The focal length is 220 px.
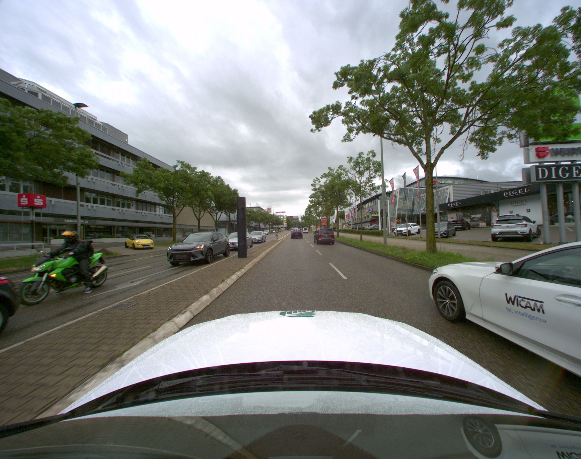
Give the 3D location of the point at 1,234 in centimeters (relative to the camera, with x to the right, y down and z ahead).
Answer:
(-3016, 68, 2240)

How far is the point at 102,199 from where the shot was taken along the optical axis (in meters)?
35.5

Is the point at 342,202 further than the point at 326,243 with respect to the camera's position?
Yes

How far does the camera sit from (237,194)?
147 feet

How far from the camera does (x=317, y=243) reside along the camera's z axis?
22599 millimetres

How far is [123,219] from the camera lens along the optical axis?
3735 centimetres

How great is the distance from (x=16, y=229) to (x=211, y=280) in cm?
3275

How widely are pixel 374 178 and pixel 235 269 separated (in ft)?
48.2

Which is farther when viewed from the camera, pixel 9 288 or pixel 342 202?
pixel 342 202

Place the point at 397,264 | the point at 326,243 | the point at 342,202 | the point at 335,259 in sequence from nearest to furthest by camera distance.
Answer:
the point at 397,264 < the point at 335,259 < the point at 326,243 < the point at 342,202

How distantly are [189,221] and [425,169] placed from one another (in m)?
60.0

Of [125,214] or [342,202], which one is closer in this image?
[342,202]

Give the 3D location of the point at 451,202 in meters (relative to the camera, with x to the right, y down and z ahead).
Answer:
(25.27, -4.04, 35.03)

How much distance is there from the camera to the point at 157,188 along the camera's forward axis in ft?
80.3

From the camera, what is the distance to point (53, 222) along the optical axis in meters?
25.8

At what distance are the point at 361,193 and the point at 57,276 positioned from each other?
21.1m

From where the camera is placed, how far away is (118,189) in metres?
35.1

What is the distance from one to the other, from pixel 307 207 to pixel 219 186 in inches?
838

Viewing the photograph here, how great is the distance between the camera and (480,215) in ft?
102

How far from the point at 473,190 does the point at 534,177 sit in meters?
34.7

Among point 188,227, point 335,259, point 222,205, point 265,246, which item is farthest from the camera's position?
point 188,227

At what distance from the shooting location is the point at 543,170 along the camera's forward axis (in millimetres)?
10931

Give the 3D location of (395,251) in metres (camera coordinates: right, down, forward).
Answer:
(5.22, 1.20, 11.21)
